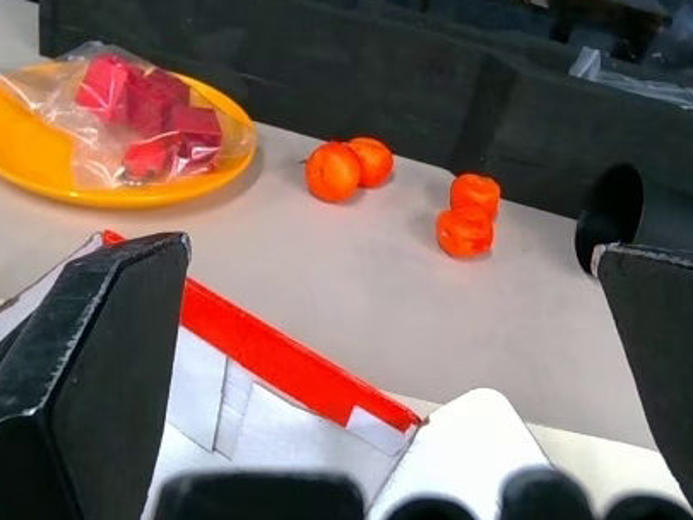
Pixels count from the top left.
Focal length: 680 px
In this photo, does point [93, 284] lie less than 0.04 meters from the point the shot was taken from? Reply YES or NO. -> NO
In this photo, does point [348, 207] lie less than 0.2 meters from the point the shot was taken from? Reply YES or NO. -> NO
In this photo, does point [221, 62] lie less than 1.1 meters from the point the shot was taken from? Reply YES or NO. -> YES
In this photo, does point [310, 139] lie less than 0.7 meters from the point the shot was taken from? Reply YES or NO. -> YES
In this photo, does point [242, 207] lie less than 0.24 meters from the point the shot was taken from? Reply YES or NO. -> NO
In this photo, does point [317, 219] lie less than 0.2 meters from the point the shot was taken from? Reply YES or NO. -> NO
